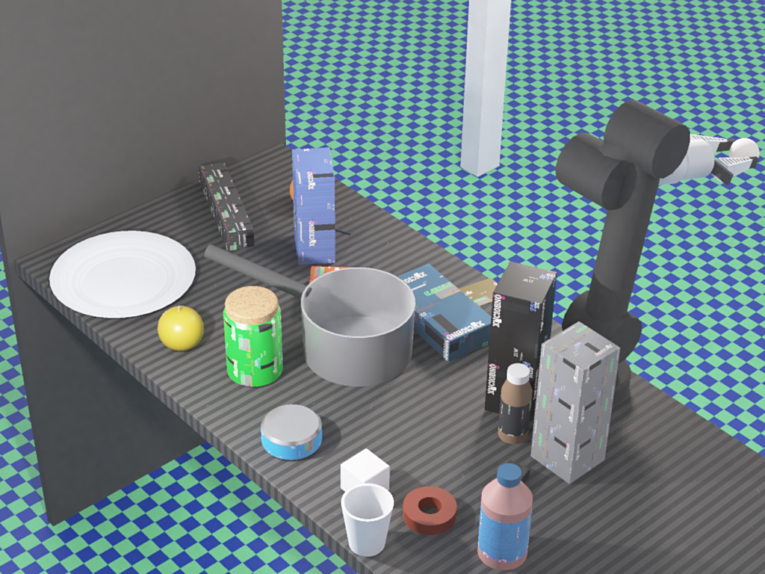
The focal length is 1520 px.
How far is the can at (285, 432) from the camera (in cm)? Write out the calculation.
Actual size ≈ 8.3 cm
Edge pixels: (261, 432), (321, 432)
Size in the image = 321 − 261 = 60 px
Depth = focal length × actual size / size in the image = 1520 × 8.3 / 60 = 210.3 cm
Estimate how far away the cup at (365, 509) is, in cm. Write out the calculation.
Actual size ≈ 9.3 cm
Edge pixels: (357, 554), (371, 483)
Size in the image = √((371 − 357)² + (554 − 483)²) = 72 px
Depth = focal length × actual size / size in the image = 1520 × 9.3 / 72 = 196.3 cm
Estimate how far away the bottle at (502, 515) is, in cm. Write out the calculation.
Actual size ≈ 6.3 cm
Edge pixels: (480, 514), (530, 518)
Size in the image = √((530 − 480)² + (518 − 514)²) = 50 px
Depth = focal length × actual size / size in the image = 1520 × 6.3 / 50 = 191.5 cm
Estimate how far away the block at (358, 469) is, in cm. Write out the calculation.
Actual size ≈ 6.5 cm
Edge pixels: (341, 470), (389, 468)
Size in the image = √((389 − 341)² + (470 − 468)²) = 48 px
Depth = focal length × actual size / size in the image = 1520 × 6.5 / 48 = 205.8 cm
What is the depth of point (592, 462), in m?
2.105
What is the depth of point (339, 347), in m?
2.203
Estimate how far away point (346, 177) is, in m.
3.811
